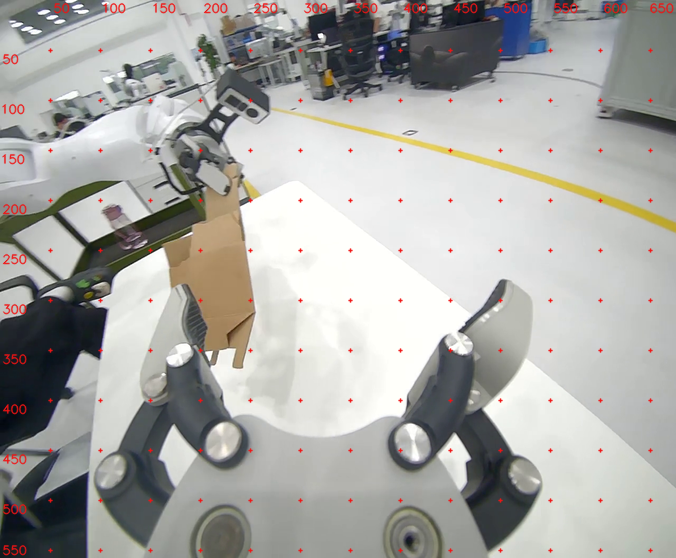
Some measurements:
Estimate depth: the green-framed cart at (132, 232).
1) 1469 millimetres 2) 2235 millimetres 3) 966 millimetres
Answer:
3
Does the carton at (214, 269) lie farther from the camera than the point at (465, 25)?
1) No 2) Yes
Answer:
1
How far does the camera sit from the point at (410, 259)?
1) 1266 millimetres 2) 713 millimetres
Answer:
1
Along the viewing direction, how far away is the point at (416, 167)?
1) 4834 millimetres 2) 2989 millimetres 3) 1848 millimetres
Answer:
3
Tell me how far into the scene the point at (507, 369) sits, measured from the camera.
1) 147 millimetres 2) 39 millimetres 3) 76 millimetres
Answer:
3
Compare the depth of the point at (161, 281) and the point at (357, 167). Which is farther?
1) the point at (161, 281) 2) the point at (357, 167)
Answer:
2
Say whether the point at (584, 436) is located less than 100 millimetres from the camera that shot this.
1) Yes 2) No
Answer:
2
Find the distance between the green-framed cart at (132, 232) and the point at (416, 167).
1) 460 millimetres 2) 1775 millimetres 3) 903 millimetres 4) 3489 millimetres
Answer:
2
